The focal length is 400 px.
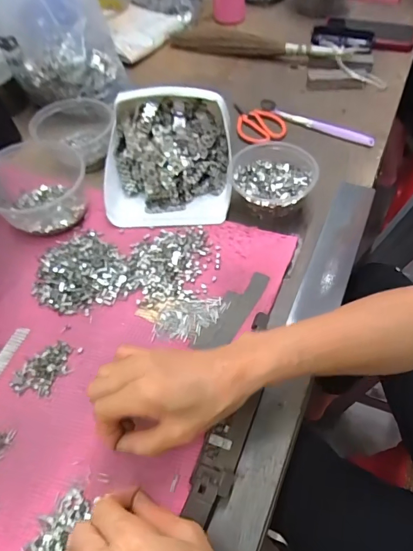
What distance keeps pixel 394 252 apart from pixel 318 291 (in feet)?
1.984

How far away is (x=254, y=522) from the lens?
0.302 meters

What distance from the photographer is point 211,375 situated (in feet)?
0.936

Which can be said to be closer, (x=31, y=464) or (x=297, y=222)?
(x=31, y=464)

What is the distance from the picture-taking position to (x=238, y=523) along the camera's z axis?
0.992 ft

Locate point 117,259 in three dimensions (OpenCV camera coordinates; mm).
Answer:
(-94, -13, 472)

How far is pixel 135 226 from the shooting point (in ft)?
1.662

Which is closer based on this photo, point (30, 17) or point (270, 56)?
point (30, 17)

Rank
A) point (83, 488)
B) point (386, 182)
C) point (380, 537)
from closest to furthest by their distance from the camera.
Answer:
point (83, 488) → point (380, 537) → point (386, 182)

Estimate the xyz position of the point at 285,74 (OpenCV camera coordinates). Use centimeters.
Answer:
(14.1, -33.1, 71.4)

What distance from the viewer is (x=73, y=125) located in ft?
2.139

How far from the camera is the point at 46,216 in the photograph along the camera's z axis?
50.0 cm

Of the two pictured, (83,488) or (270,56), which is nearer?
(83,488)

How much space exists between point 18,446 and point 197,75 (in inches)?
25.96

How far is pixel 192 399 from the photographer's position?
0.913 feet

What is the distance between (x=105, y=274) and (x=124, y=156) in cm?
16.2

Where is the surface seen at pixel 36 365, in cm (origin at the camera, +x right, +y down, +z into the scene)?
(-15.6, 9.0, 40.0)

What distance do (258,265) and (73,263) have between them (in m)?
0.197

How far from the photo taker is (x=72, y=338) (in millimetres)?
421

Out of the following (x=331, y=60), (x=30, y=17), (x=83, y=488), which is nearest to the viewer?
(x=83, y=488)

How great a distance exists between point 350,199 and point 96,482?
420 mm

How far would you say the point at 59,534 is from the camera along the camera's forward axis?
0.303m

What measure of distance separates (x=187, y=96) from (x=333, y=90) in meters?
0.270
